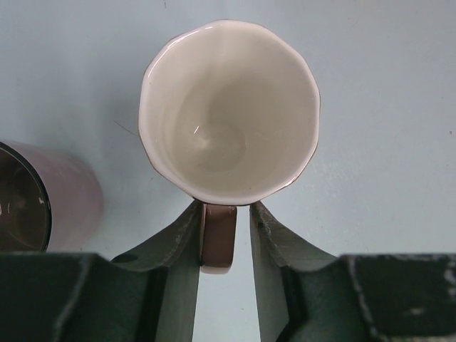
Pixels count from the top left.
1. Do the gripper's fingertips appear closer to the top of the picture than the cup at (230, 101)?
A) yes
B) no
B
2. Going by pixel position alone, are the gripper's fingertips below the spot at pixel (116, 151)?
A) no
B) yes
B
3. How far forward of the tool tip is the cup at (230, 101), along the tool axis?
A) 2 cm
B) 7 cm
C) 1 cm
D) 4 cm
B
